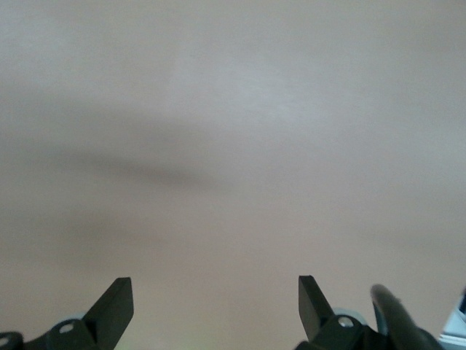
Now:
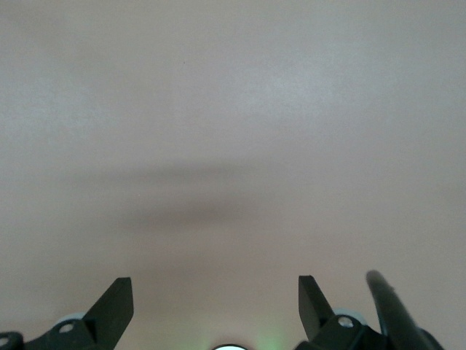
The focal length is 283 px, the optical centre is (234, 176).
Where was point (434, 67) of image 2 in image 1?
[432, 148]
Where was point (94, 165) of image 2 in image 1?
[48, 135]
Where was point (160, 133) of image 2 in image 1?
[141, 124]
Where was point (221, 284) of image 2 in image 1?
[161, 301]
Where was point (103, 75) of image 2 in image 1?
[91, 34]
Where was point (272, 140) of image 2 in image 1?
[261, 169]
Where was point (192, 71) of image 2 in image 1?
[199, 67]
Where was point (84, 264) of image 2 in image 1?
[2, 245]
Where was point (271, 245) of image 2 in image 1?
[226, 274]
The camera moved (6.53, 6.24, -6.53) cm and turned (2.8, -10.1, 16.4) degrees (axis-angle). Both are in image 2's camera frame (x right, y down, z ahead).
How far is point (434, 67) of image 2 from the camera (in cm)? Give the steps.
Match in image 1: (432, 148)
Lens distortion: small
Corrected for the turn = (432, 148) rotated by (-2.8, 10.1, -16.4) degrees = (497, 88)
Shift in x = 497 - 434 = 63 px
Pixels from centre = 497 - 234 = 263 px
Depth = (focal length · move right - pixels from centre · move ahead) / shift = (283 · 6.53 - 263 · (-6.53)) / 63 = (1847.99 - (-1717.39)) / 63 = 3565.38 / 63 = 56.6 cm
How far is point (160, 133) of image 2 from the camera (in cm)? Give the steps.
Match in image 1: (141, 124)
Lens distortion: small
Corrected for the turn = (141, 124) rotated by (-2.8, 10.1, -16.4) degrees = (185, 160)
Shift in y = 160 - 133 = 27 px
Pixels from centre = 160 - 176 = -16 px
Depth = (focal length · move down - pixels from centre · move ahead) / shift = (283 · 6.24 - (-16) · (-6.53)) / 27 = (1765.92 - 104.48) / 27 = 1661.44 / 27 = 61.5 cm
